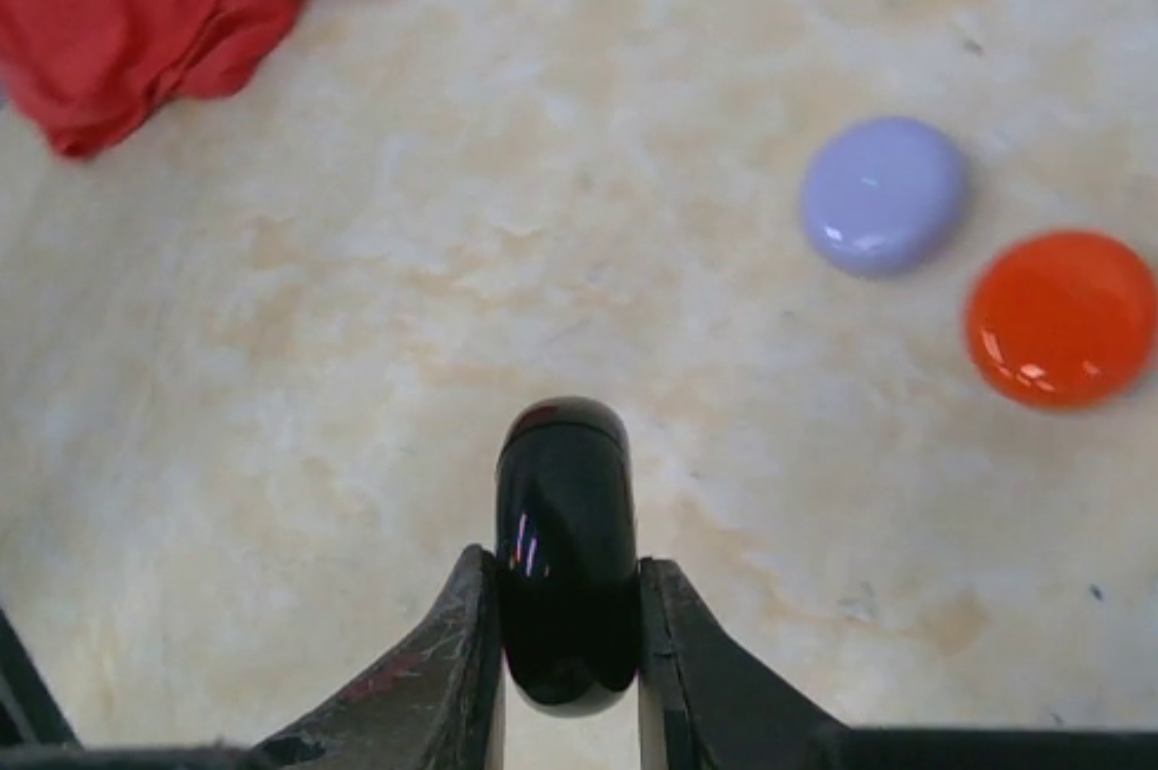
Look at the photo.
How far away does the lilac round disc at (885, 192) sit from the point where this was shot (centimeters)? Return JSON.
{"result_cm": 27.1}
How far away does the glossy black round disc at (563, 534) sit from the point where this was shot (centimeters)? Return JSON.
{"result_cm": 12.6}
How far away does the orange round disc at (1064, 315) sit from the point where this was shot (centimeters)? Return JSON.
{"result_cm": 24.0}
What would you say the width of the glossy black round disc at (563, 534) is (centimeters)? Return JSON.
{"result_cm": 1.9}
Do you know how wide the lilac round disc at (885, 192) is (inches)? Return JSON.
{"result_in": 1.9}
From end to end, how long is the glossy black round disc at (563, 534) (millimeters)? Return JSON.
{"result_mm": 44}
